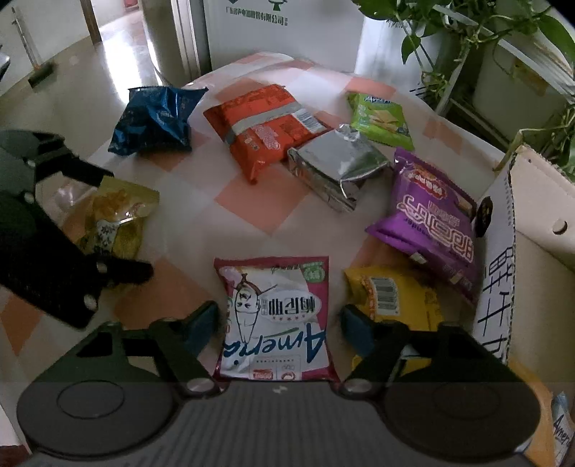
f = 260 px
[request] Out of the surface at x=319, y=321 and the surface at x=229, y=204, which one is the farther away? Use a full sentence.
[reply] For the surface at x=319, y=321 versus the surface at x=229, y=204, the deeper object is the surface at x=229, y=204.
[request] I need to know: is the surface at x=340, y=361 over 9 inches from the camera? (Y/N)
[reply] N
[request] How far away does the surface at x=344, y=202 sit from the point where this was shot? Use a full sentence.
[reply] The camera sees the surface at x=344, y=202 at a depth of 7.2 inches.
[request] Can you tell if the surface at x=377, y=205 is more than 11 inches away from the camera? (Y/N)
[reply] N
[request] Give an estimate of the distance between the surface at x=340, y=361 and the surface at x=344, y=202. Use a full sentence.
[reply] In the real scene, the surface at x=340, y=361 and the surface at x=344, y=202 are separated by 4.2 inches, point to point.
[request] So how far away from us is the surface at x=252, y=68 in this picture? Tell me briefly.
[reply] The surface at x=252, y=68 sits 12.1 inches from the camera.
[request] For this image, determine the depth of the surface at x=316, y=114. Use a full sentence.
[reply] Relative to the camera, the surface at x=316, y=114 sits at a depth of 10.0 inches.
